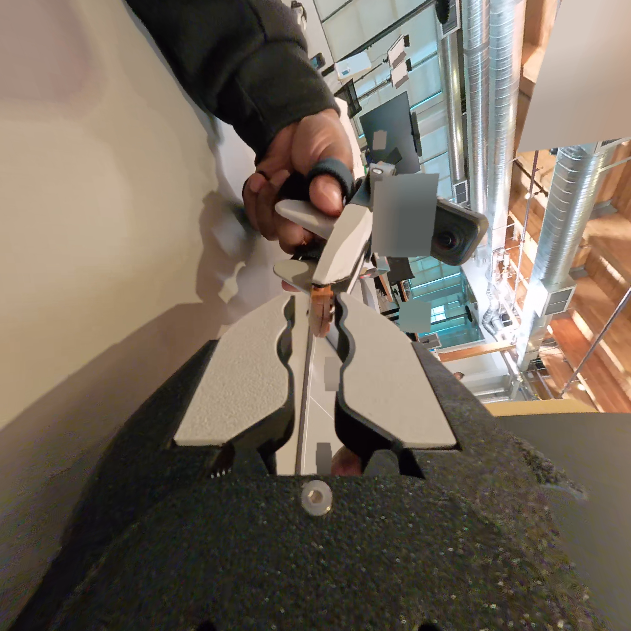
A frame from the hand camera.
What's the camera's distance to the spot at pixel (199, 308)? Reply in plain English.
6.4 inches or so.
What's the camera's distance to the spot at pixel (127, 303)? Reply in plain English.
4.9 inches or so.
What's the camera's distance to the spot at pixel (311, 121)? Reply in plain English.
8.2 inches or so.
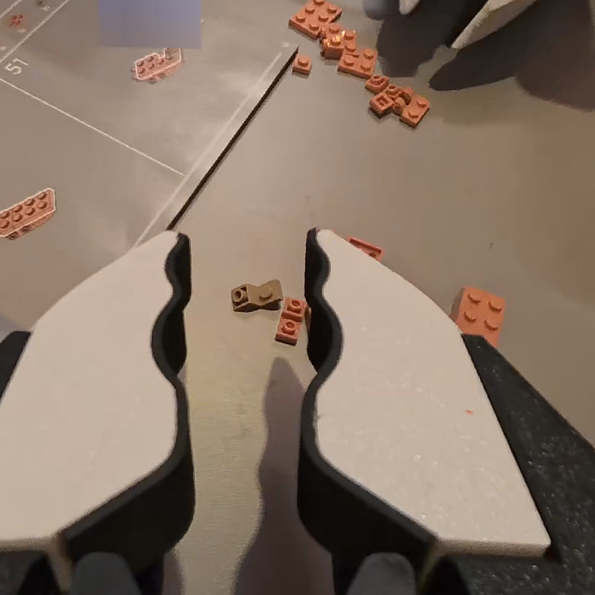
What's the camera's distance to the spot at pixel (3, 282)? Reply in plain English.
7.1 inches or so.
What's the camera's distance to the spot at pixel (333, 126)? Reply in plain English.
9.4 inches or so.
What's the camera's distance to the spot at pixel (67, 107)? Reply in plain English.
8.5 inches or so.
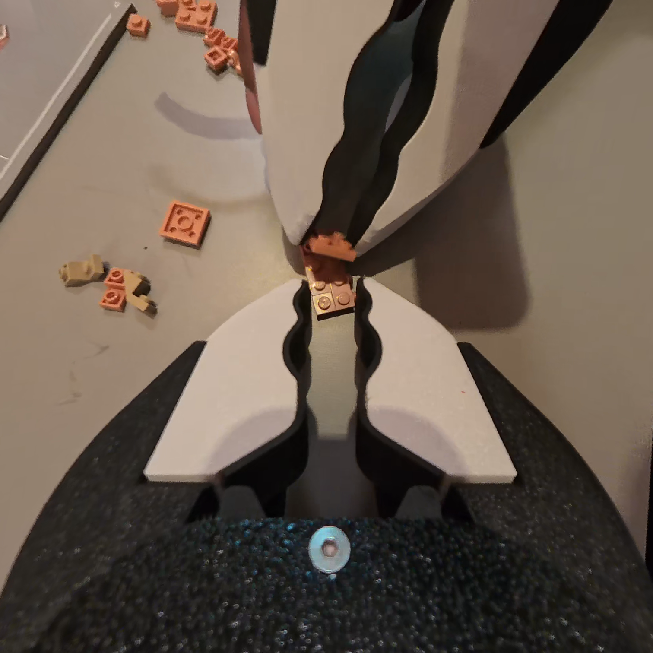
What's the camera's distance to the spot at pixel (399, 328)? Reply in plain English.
3.9 inches or so.
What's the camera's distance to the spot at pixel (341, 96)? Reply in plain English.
3.5 inches or so.
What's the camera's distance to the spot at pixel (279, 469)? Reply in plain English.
2.8 inches or so.
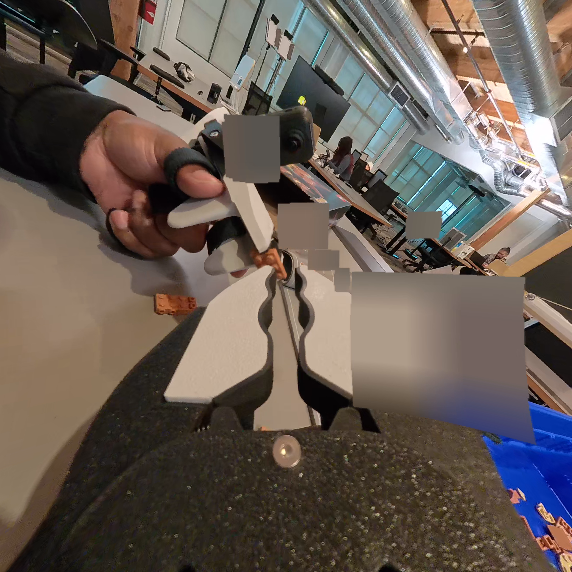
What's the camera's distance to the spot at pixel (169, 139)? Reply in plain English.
7.0 inches or so.
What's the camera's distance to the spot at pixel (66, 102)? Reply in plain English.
7.6 inches or so.
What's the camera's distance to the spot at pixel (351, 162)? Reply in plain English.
138.7 inches or so.
